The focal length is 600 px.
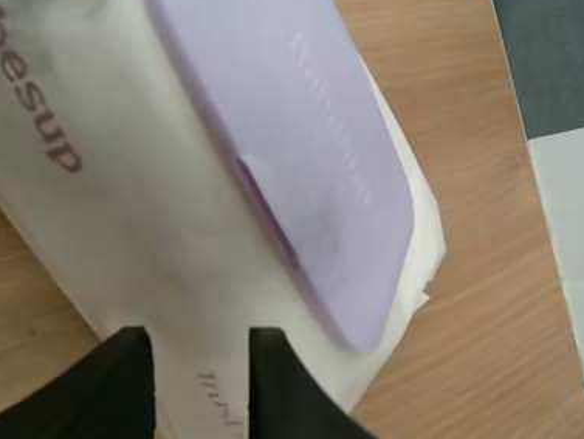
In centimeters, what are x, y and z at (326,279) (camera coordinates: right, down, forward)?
(0.8, 1.4, 13.9)

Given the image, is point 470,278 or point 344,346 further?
point 470,278

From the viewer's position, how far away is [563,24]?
0.305 meters

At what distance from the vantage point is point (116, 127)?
0.378ft

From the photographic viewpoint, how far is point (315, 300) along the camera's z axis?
0.453 feet

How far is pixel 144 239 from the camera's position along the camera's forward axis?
127 millimetres

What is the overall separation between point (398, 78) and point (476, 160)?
0.062m

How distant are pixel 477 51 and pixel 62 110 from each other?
25.8 centimetres

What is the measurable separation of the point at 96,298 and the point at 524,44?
27.1cm

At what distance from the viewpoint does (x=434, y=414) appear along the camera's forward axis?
288 mm

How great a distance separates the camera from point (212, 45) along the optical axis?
11.6 cm

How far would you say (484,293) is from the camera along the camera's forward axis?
30.9 cm

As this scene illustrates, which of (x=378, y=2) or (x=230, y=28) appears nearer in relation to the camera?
(x=230, y=28)

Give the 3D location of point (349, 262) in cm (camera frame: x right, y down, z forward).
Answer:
(1.4, 1.0, 14.7)

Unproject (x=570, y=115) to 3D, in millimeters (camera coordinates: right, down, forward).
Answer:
(145, -54, 313)

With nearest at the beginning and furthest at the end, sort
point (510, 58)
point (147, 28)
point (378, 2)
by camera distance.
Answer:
point (147, 28)
point (378, 2)
point (510, 58)

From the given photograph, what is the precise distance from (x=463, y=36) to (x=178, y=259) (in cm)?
24.3

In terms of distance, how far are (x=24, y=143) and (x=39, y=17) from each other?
30 mm

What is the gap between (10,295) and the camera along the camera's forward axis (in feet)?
0.650

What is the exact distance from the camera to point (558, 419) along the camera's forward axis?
33.1cm

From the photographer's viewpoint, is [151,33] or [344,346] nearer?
[151,33]

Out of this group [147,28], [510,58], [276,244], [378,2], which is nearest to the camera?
[147,28]
